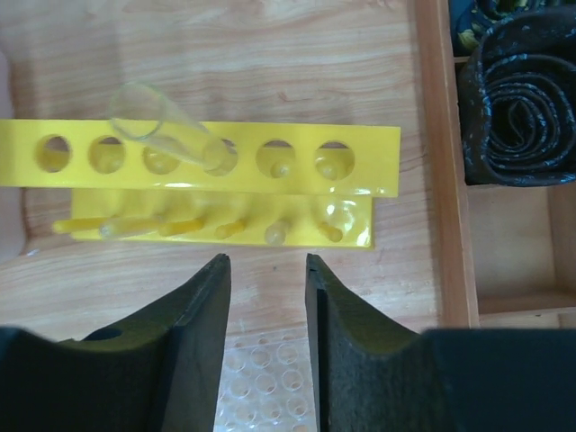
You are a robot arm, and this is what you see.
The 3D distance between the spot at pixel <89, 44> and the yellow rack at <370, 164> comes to 25 cm.
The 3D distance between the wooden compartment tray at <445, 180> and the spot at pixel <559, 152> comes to 7 cm.
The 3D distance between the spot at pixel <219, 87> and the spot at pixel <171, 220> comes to 11 cm.
